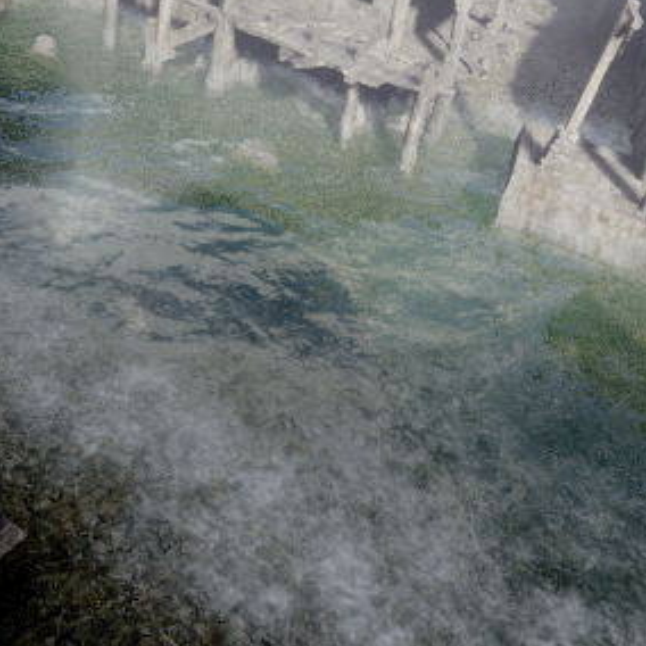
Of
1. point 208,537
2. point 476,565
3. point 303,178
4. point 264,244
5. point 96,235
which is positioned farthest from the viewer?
point 303,178

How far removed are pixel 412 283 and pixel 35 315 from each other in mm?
8714

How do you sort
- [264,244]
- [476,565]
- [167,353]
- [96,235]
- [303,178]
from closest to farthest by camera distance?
1. [476,565]
2. [167,353]
3. [96,235]
4. [264,244]
5. [303,178]

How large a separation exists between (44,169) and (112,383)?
319 inches

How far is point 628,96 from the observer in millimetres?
27445

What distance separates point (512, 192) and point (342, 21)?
27.3 ft

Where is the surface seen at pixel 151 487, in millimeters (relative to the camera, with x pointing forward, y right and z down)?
(11318, -2667, 2449)

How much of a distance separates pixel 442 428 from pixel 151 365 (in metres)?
5.61

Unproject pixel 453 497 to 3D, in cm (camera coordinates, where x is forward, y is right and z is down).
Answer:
(1296, 217, 288)

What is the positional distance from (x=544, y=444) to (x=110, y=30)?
791 inches

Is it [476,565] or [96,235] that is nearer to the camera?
[476,565]

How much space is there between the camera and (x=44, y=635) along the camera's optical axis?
8.86 m

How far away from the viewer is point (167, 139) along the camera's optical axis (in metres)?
20.7

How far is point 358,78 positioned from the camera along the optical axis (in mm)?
20893

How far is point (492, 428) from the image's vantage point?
1454 cm

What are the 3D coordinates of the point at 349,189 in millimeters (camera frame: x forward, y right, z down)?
(20532, 677, -3889)

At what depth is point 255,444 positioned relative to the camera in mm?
12738

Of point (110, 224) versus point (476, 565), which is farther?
point (110, 224)

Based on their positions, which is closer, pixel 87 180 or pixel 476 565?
pixel 476 565

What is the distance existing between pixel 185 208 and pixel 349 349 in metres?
6.05

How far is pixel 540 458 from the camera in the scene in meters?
14.2

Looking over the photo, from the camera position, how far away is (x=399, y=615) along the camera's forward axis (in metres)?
10.9

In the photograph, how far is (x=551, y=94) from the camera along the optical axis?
26604mm
